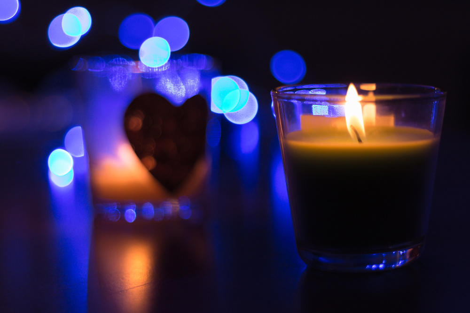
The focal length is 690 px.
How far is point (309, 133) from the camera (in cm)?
30.8
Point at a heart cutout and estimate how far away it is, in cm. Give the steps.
Pixel: (167, 135)
Endpoints: (151, 93), (183, 181)
Size in pixels = √((183 − 151)² + (181 − 93)²) = 94 px
True size ≈ 5.3 cm
Distance from the camera = focal length × true size / size in pixels = 690 × 5.3 / 94 = 38.9 cm
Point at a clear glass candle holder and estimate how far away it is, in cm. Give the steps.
Pixel: (360, 172)
Endpoints: (358, 85), (360, 271)
Size in pixels = √((360 − 358)² + (271 − 85)²) = 186 px
True size ≈ 7.9 cm
Distance from the camera = focal length × true size / size in pixels = 690 × 7.9 / 186 = 29.3 cm
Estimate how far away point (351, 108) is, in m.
0.29
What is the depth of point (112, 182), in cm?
39.2
